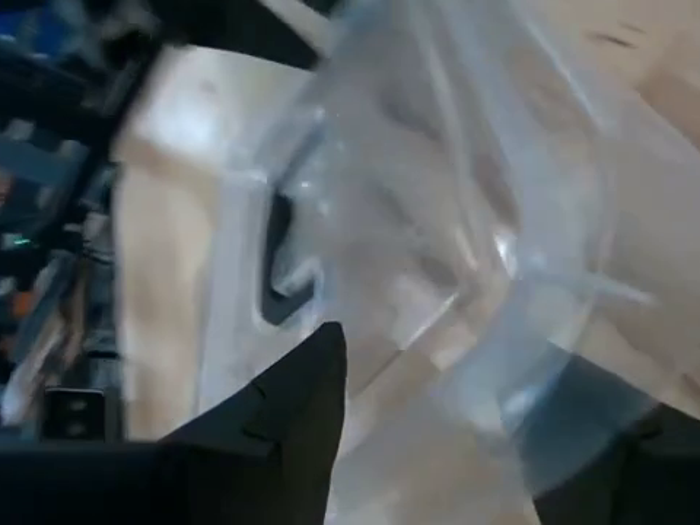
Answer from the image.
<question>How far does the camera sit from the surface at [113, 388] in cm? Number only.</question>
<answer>36.4</answer>
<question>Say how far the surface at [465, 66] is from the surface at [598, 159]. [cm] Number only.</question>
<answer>7.5</answer>
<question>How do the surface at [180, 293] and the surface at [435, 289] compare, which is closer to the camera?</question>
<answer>surface at [435, 289]</answer>
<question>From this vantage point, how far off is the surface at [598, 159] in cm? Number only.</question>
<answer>13.8</answer>
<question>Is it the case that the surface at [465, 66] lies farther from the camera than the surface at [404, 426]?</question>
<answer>yes</answer>
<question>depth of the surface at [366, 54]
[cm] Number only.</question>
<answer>24.6</answer>
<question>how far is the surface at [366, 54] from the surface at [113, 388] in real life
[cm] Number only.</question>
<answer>29.8</answer>
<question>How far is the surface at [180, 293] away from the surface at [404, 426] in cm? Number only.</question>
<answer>22.5</answer>
